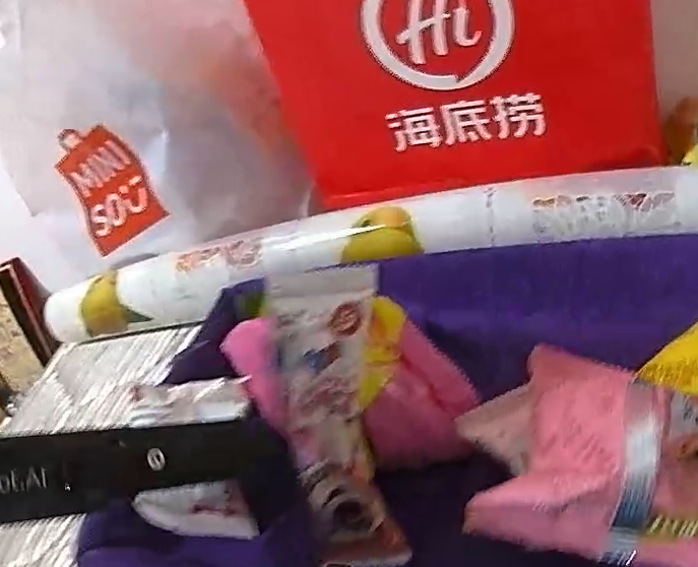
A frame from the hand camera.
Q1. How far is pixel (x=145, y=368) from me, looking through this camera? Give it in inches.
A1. 17.9

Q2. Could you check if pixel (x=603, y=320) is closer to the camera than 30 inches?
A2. yes

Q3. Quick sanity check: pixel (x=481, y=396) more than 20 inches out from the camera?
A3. no

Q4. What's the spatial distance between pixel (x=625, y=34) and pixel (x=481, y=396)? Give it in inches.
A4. 8.1

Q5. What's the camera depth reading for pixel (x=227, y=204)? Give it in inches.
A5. 17.5

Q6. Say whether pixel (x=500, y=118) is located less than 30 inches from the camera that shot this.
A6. yes

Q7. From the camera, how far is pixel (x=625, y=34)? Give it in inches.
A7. 11.5

